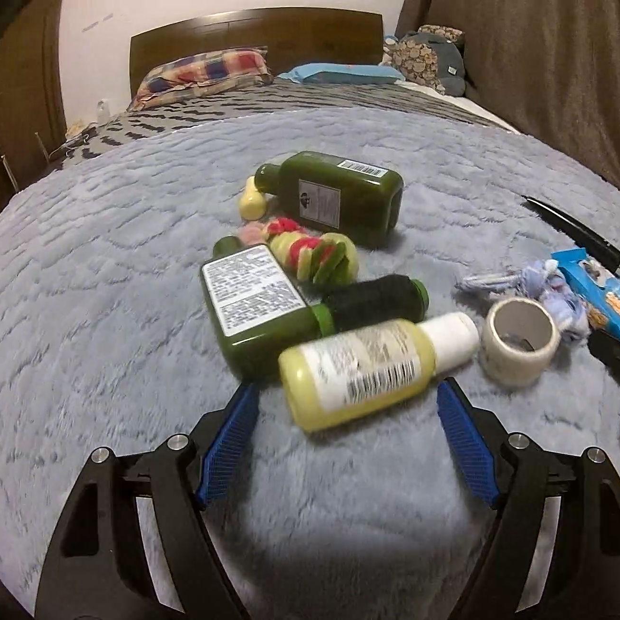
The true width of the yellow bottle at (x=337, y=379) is 3 cm.
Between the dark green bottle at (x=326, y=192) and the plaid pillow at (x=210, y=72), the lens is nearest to the dark green bottle.
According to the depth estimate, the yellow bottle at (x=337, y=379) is 9 cm from the camera.
